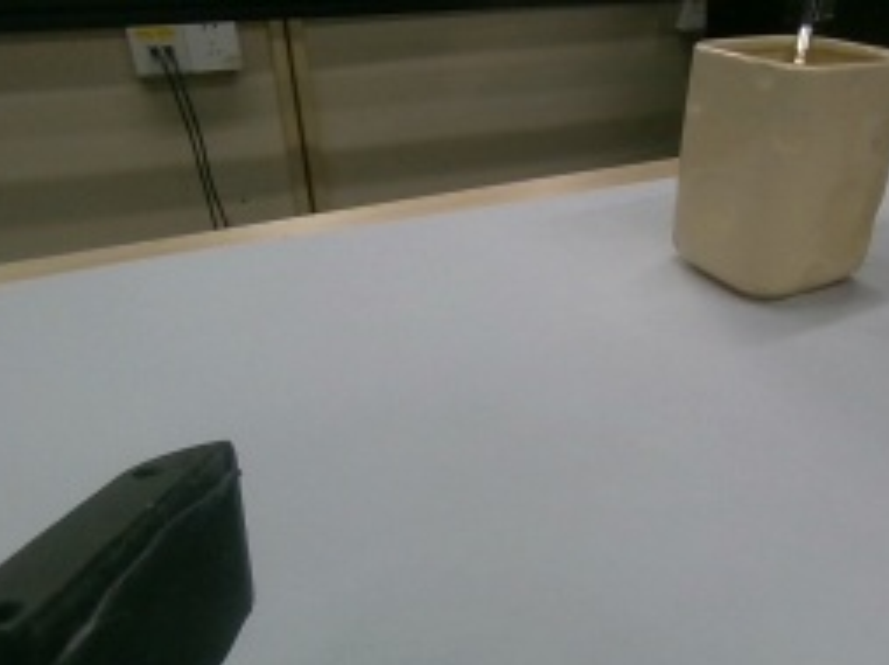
Planning a pinch grasp on the cream square cup: how wide is it?
=> 9.5 centimetres.
What distance separates the cream square cup from the camera?
=> 32.6 centimetres.
